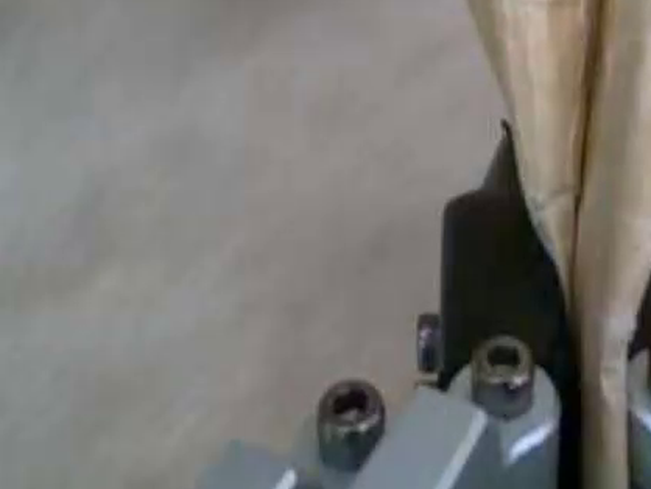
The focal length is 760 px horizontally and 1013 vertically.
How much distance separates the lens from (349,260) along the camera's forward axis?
1.103 ft

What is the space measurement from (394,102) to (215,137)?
0.081 metres

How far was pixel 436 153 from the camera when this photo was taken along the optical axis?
0.349 meters

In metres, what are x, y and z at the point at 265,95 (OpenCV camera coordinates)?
(-0.025, -0.050, 0.349)

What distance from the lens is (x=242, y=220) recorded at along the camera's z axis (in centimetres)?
33.7

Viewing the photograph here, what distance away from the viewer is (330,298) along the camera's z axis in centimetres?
33.3

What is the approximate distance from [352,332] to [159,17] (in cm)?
13.6

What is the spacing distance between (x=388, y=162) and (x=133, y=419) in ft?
0.432

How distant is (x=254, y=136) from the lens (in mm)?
345

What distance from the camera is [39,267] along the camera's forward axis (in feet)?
1.075

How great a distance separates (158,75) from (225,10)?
0.122 ft

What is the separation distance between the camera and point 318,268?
1.098 feet

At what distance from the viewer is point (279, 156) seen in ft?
1.127

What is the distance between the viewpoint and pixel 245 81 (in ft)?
1.147

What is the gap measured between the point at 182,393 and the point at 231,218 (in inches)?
2.25

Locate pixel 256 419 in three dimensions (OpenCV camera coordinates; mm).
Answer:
(-26, 53, 320)

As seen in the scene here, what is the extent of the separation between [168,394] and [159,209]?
58 mm

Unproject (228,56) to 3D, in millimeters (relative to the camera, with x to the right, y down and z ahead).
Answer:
(-42, -63, 351)
